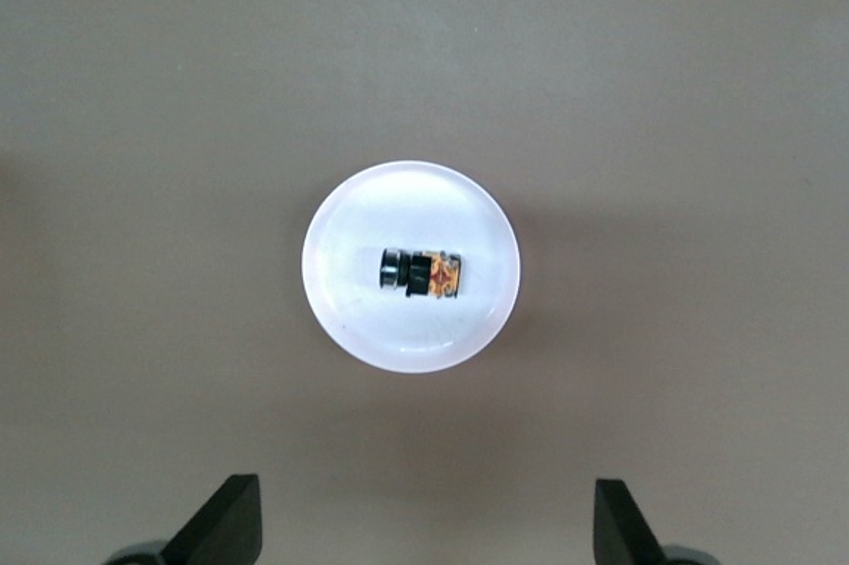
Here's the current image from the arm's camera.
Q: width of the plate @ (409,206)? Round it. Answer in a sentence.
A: My estimate is 18 cm.
